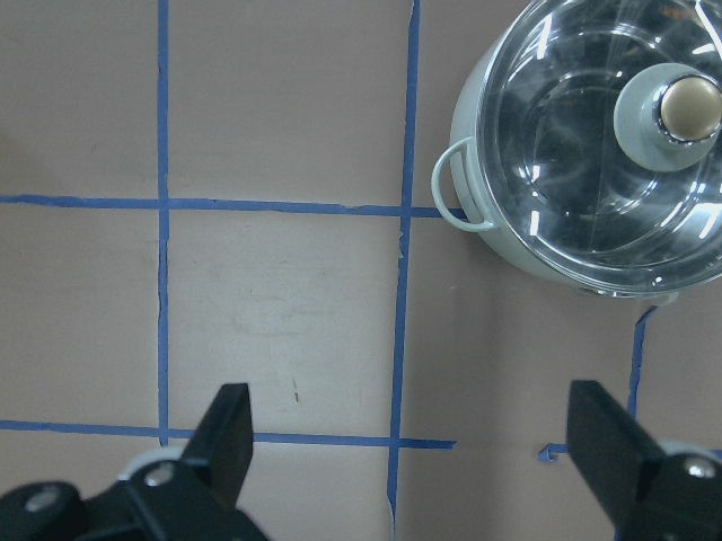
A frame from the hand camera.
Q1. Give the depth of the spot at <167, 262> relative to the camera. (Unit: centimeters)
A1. 51.3 cm

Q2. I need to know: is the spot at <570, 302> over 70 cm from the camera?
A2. nope

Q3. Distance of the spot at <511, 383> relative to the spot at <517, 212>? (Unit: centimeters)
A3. 20.3 cm

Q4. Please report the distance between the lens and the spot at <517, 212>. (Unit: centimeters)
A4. 38.9 cm

